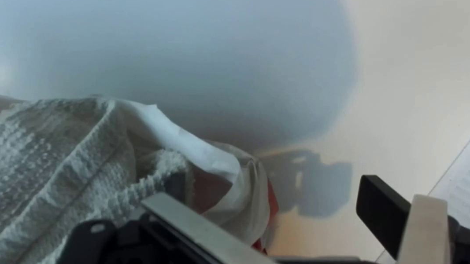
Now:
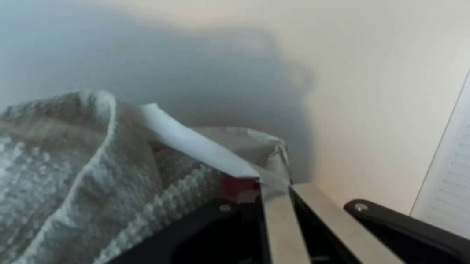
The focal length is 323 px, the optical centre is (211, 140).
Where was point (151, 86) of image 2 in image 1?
[160, 95]
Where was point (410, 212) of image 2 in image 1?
[373, 254]
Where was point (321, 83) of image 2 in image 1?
[314, 122]
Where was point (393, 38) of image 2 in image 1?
[394, 95]
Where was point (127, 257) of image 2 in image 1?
on the gripper
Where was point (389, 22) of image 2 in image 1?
[393, 79]
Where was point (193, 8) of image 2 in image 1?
[210, 34]
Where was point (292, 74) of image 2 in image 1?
[289, 108]
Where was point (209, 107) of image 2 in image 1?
[207, 123]
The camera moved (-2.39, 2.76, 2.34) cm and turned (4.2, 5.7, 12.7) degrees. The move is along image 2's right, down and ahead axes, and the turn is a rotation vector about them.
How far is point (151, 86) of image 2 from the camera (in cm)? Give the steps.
Match in image 1: (160, 95)
Lens distortion: small
With the camera's turn undone = (160, 95) rotated by (-4.2, -5.7, -12.7) degrees = (121, 134)
Disparity in y = 134 - 86 = 48 px
Pixels from centre = 134 - 140 = -6 px
Depth = (focal length × move down - pixels from centre × move ahead) / disparity = (323 × 2.76 - (-6) × 2.34) / 48 = (891.48 - (-14.04)) / 48 = 905.52 / 48 = 18.9 cm
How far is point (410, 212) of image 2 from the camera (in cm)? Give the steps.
Match in image 1: (373, 254)
Lens distortion: small
With the camera's turn undone = (373, 254) rotated by (-4.2, -5.7, -12.7) degrees = (361, 241)
Disparity in x = 361 - 410 = -49 px
Pixels from centre = 361 - 211 = 150 px
Depth = (focal length × move right - pixels from centre × move ahead) / disparity = (323 × (-2.39) - 150 × 2.34) / (-49) = (-771.97 - 351) / (-49) = -1122.97 / (-49) = 22.9 cm
